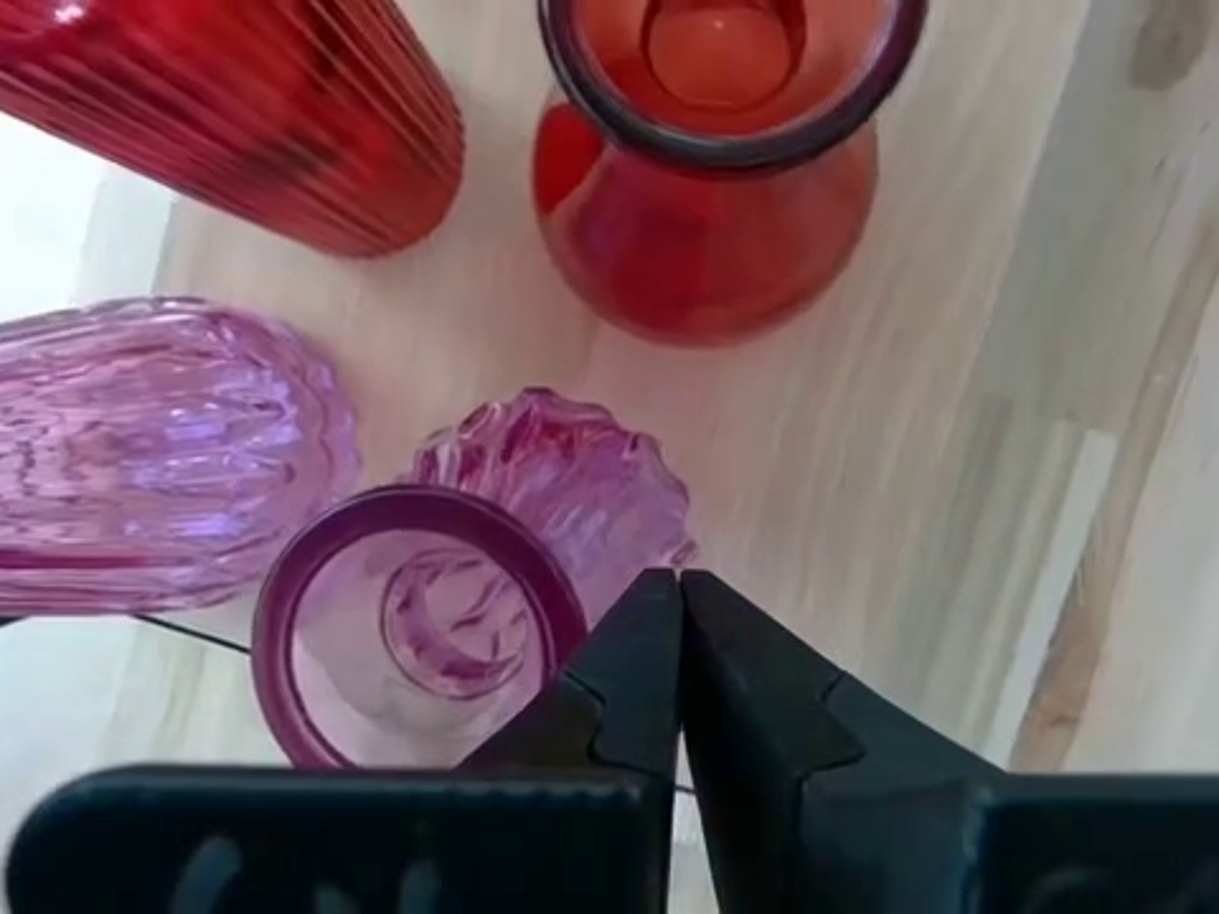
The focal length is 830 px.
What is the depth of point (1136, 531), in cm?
23.3
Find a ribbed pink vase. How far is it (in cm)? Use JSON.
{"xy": [49, 458], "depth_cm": 12.6}
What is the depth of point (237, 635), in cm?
25.2
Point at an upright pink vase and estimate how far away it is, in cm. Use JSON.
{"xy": [422, 625], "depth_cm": 12.7}
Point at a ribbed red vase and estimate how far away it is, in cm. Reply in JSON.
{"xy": [176, 105], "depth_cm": 10.4}
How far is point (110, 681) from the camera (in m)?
0.26
